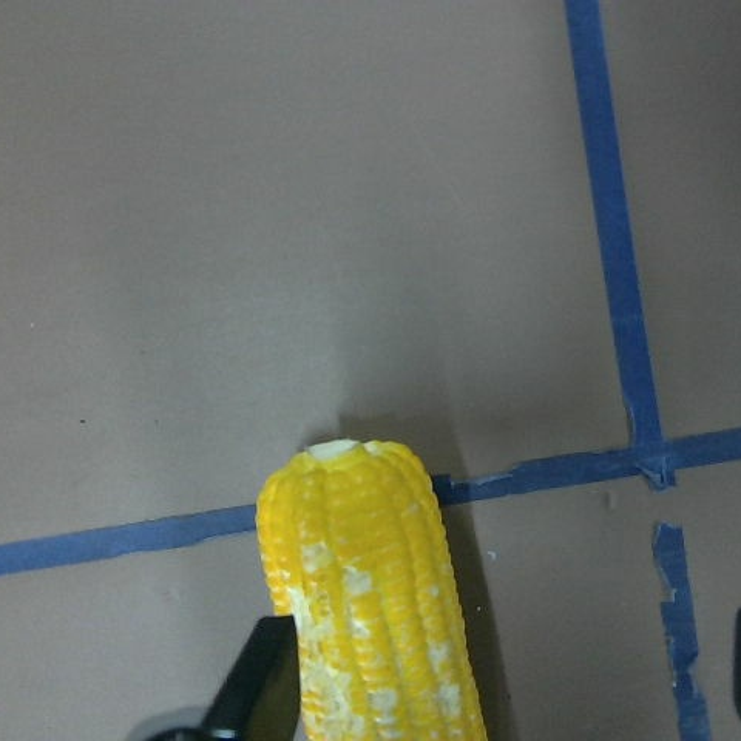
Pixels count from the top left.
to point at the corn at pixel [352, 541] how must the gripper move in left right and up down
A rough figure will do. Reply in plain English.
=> That's 4 cm left and 1 cm up.
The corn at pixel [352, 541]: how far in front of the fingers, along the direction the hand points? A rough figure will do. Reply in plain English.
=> I'd say 2 cm.
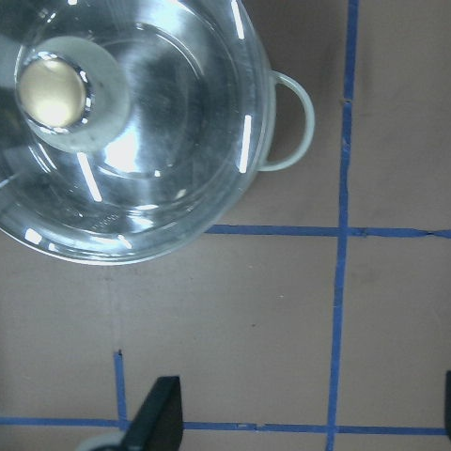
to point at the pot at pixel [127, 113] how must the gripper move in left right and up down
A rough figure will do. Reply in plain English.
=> That's 11 cm left and 11 cm up.
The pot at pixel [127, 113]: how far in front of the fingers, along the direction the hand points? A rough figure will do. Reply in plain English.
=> I'd say 13 cm.
